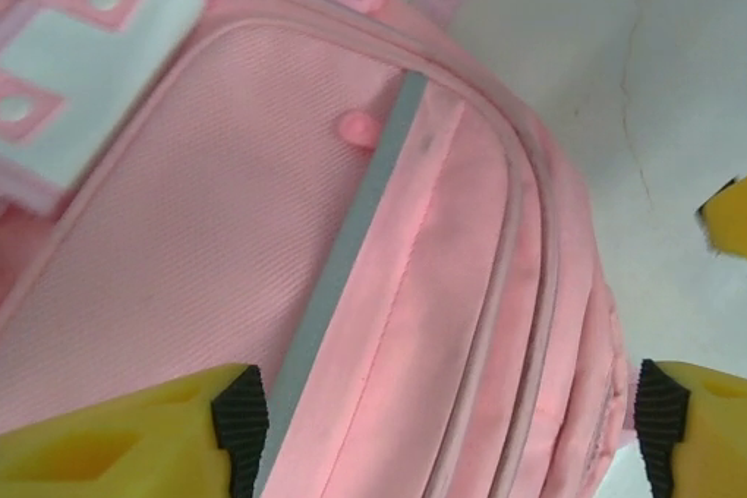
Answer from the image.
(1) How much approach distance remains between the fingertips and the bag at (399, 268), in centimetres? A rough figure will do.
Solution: About 11 cm, forward only.
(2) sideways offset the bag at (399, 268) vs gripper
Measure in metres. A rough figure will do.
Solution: Roughly 0.02 m left.
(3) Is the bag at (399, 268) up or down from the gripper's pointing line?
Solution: Shift down.
